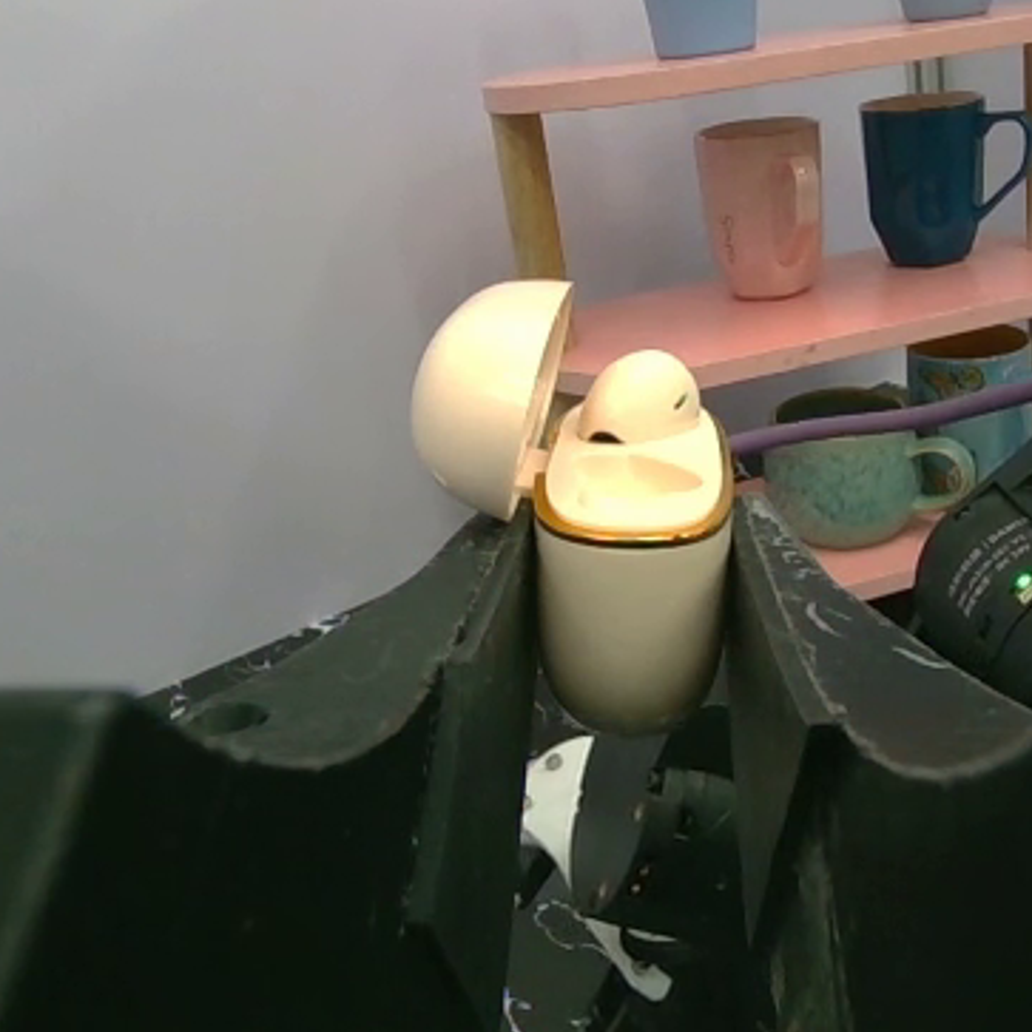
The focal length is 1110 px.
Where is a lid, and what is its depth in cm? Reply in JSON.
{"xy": [490, 362], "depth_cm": 13.0}
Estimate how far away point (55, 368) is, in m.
0.67
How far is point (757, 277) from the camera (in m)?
0.74
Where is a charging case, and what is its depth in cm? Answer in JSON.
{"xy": [635, 516], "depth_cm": 11.6}
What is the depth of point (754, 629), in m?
0.10
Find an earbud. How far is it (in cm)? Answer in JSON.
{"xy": [643, 402], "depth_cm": 12.4}
